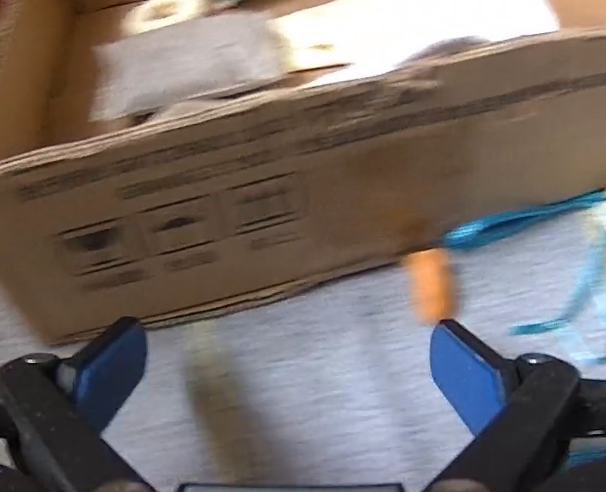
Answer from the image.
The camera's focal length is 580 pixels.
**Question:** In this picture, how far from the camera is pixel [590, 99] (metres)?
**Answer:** ~0.17 metres

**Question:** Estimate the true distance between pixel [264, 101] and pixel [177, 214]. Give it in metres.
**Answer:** ~0.04 metres

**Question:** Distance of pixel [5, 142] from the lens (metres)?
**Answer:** ~0.18 metres

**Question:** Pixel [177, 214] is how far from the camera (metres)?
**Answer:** ~0.15 metres

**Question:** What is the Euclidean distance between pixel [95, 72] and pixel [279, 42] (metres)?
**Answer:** ~0.10 metres

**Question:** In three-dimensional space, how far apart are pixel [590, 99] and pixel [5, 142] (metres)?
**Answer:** ~0.20 metres

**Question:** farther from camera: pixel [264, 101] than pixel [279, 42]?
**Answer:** no

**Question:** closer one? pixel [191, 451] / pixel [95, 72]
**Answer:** pixel [191, 451]

